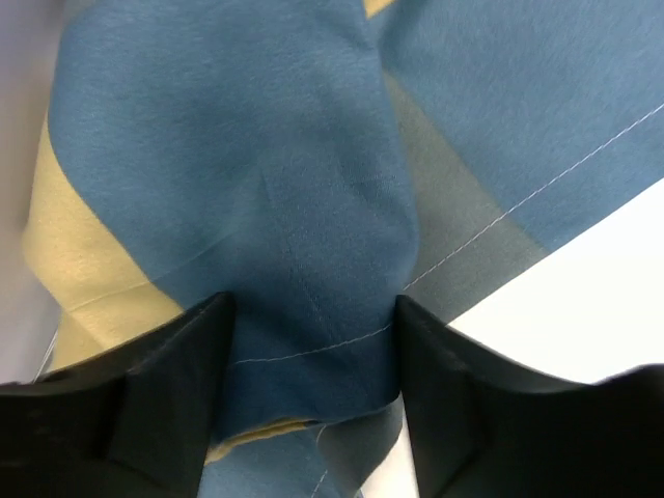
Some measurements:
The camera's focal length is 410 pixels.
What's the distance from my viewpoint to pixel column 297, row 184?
About 13.6 cm.
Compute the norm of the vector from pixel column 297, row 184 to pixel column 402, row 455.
About 12.2 cm.
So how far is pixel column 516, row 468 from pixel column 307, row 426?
About 9.2 cm.
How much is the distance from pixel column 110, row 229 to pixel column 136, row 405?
About 8.1 cm.
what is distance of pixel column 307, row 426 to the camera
About 14.0 cm.
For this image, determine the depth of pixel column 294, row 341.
About 14.1 cm.
